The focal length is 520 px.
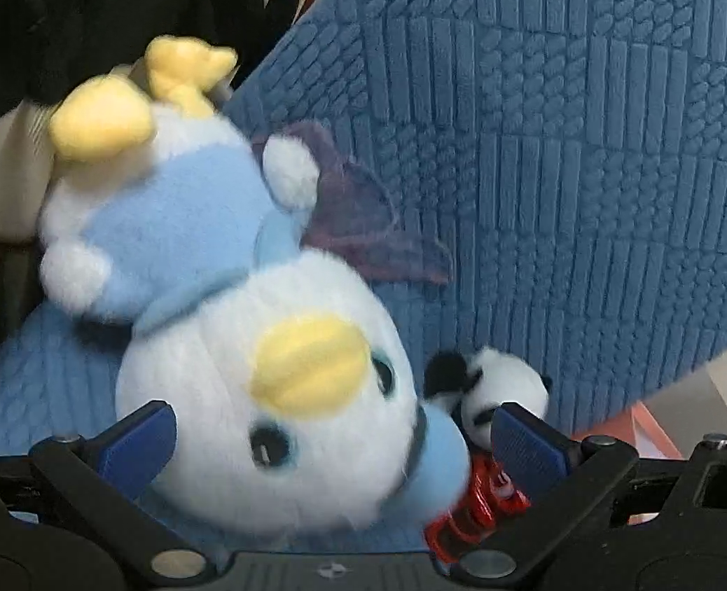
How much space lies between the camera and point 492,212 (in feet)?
0.989

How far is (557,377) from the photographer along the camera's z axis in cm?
35.6

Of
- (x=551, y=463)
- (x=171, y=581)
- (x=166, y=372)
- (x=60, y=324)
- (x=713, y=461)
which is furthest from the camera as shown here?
(x=60, y=324)

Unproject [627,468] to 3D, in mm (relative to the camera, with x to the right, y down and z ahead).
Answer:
(49, 32, 86)

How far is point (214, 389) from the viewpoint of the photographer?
18.0cm

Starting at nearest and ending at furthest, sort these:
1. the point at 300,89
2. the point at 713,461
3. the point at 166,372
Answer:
1. the point at 713,461
2. the point at 166,372
3. the point at 300,89

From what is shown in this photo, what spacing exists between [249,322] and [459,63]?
0.569ft

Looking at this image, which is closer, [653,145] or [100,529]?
[100,529]

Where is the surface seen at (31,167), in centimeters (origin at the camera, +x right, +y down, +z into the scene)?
(-10.9, -4.3, 14.7)

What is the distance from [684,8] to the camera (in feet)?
0.631

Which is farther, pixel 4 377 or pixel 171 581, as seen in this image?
pixel 4 377

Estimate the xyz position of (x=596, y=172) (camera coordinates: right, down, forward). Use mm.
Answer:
(131, -69, 272)

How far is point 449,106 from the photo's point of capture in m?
0.270

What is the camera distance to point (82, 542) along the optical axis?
6.0 centimetres

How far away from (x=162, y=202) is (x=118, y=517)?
13.1 centimetres

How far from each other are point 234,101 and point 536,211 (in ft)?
0.601

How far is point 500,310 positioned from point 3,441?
0.292 m

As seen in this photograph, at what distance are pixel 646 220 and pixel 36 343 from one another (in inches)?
12.91

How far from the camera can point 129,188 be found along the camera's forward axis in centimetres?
17.2

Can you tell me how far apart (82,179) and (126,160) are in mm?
18

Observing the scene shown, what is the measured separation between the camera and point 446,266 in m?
0.330

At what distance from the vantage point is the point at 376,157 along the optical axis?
0.292 m

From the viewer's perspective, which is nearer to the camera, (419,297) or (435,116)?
(435,116)
